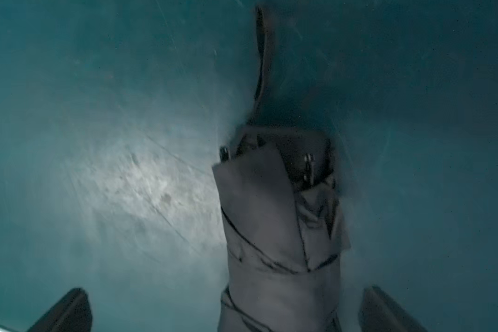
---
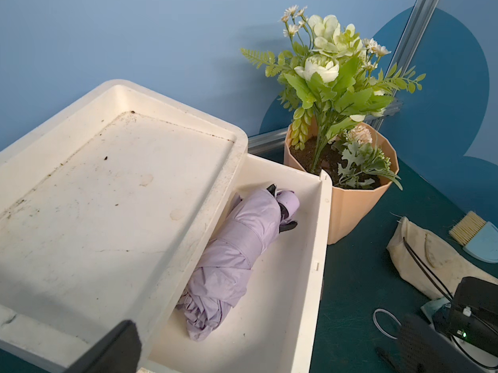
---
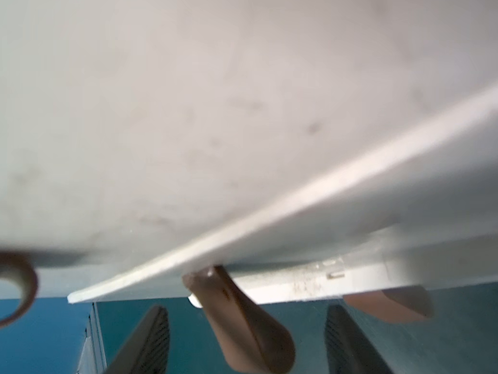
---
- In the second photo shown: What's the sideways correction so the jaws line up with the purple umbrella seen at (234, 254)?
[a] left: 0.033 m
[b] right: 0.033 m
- [a]
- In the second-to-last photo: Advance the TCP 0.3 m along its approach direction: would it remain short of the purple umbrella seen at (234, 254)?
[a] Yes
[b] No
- [b]
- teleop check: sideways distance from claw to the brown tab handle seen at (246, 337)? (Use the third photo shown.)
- Left: 0.002 m
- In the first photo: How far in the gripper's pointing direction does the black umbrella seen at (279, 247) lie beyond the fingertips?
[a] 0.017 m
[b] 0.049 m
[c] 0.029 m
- [b]
